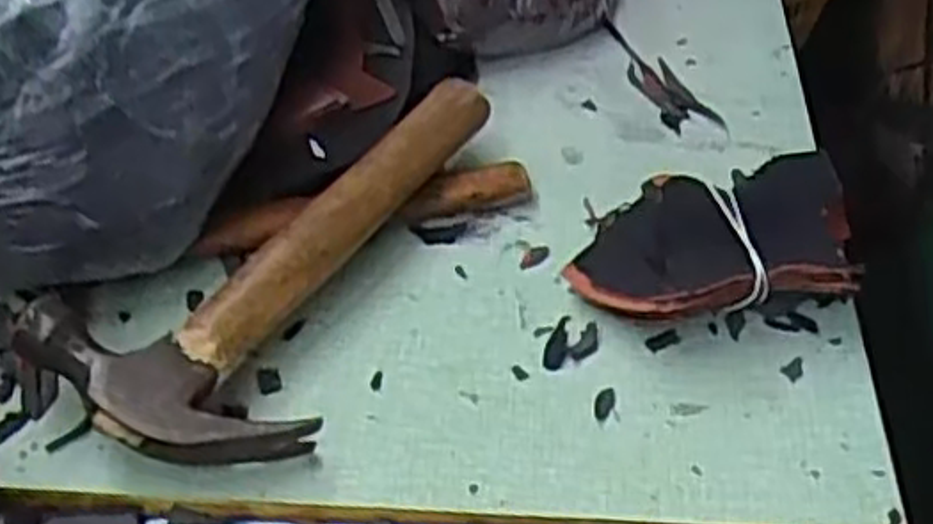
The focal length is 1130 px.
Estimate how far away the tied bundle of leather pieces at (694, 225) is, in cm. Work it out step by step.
Edge pixels: (563, 268), (850, 234)
Physical span across the view ≈ 14.8 cm
Span in the image = √((850 - 563)² + (268 - 234)²) = 289 px
Depth = focal length × physical span / span in the image = 1130 × 14.8 / 289 = 57.9 cm
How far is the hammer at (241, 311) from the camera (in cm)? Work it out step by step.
Edge pixels: (22, 356), (489, 102)
Physical span across the view ≈ 25.9 cm
Span in the image = √((489 - 22)² + (356 - 102)²) = 532 px
Depth = focal length × physical span / span in the image = 1130 × 25.9 / 532 = 55.0 cm
